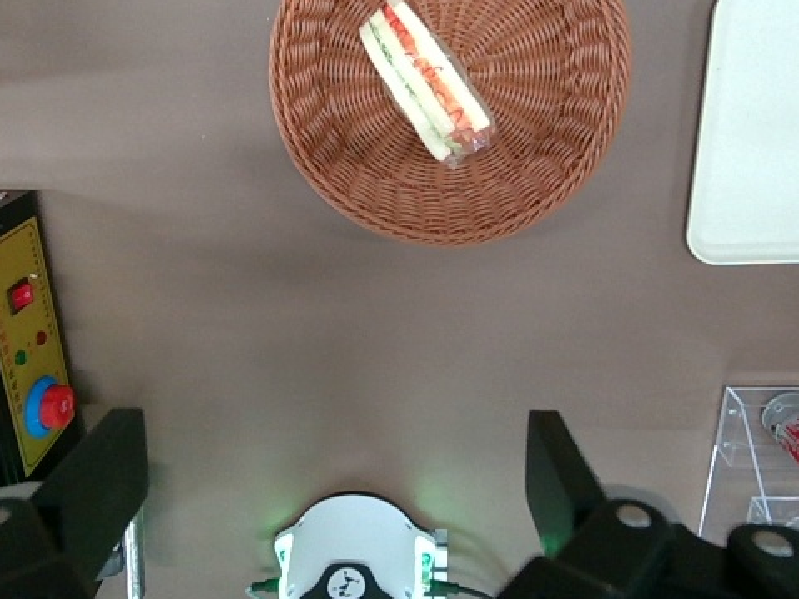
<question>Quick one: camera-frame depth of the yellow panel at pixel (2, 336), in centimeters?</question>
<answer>56.9 cm</answer>
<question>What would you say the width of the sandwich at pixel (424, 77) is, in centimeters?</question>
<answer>5.4 cm</answer>
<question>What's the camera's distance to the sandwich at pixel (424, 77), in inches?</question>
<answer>19.3 in</answer>
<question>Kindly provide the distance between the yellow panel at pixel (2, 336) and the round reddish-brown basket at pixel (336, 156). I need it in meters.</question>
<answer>0.336 m</answer>
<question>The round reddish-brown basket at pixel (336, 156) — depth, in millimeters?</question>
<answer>582 mm</answer>
